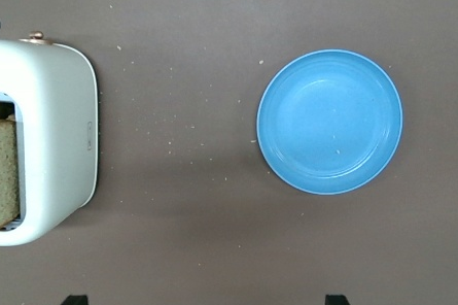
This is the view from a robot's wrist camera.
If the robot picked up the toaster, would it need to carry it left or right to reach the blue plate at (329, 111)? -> right
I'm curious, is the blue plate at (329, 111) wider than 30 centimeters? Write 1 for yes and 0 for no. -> 0
